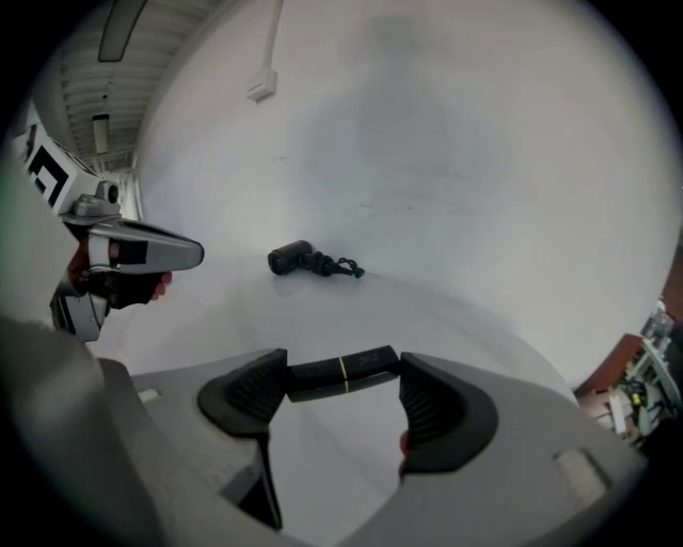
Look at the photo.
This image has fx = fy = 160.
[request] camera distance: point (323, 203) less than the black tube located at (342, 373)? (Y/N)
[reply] N.
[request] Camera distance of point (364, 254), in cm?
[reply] Approximately 42 centimetres.
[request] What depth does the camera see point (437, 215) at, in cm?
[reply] Approximately 31 centimetres.
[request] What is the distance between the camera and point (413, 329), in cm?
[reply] Approximately 26 centimetres.
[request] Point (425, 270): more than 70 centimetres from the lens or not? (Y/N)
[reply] N.
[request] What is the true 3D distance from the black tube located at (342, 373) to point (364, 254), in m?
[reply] Approximately 0.36 metres.
